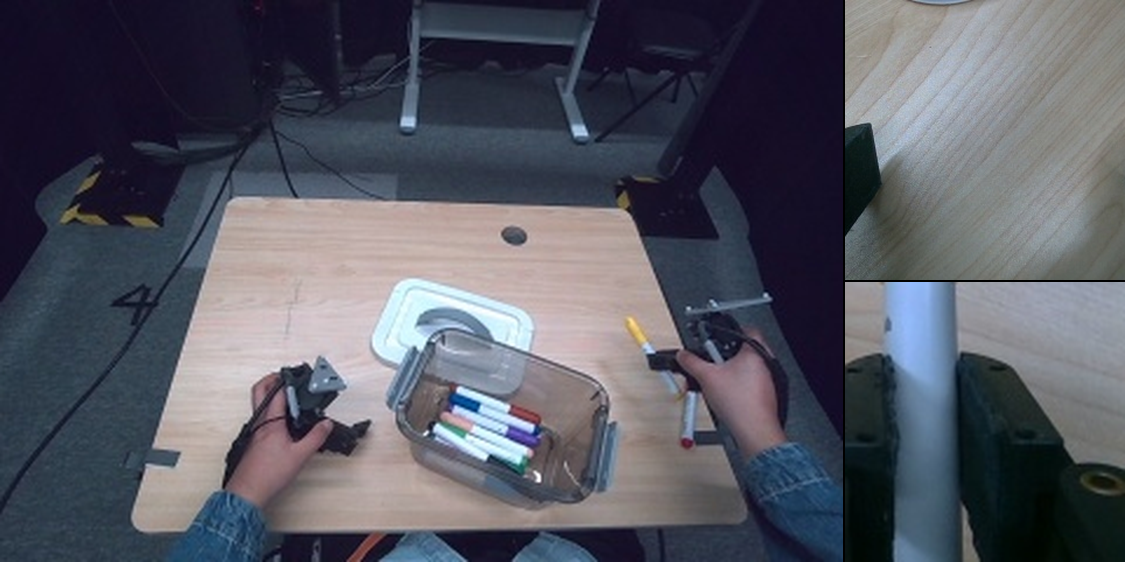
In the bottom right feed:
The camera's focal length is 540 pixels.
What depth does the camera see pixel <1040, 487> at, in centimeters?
Around 7.8 cm.
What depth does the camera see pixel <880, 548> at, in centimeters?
Around 7.7 cm.
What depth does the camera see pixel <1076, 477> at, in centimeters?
Around 7.7 cm.
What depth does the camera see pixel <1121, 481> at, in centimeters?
Around 7.6 cm.
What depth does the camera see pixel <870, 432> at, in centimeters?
Around 7.5 cm.
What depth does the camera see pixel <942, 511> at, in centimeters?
Around 9.4 cm.
